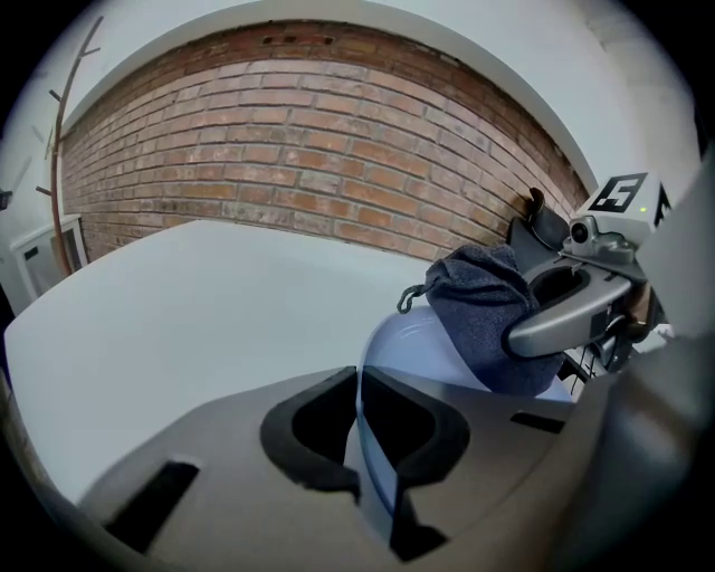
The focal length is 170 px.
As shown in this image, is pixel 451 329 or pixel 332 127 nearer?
pixel 451 329

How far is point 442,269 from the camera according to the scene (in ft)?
0.36

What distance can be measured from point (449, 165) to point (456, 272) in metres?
0.52

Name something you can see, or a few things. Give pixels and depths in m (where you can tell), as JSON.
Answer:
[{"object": "brick wall", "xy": [313, 144], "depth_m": 0.377}, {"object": "plate", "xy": [413, 346]}]

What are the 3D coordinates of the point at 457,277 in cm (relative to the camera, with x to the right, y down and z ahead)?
(6.6, -0.4, 10.3)

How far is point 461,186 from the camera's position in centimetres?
44.5

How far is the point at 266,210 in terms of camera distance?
44.9 centimetres

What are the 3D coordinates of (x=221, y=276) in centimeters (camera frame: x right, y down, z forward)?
(-21.0, -1.2, 21.8)

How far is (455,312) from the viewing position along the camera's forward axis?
110mm

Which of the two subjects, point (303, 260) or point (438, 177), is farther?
point (438, 177)

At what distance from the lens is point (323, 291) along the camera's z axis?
0.859 feet

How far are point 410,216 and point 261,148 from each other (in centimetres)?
48.7

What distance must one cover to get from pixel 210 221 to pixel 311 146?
397 millimetres

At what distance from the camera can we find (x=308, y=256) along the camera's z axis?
1.190ft

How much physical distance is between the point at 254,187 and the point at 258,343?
48.5 cm

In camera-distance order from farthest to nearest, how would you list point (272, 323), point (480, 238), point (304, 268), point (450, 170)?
point (480, 238) → point (450, 170) → point (304, 268) → point (272, 323)

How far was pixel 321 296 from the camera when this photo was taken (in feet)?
0.81

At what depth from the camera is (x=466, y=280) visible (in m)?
0.10
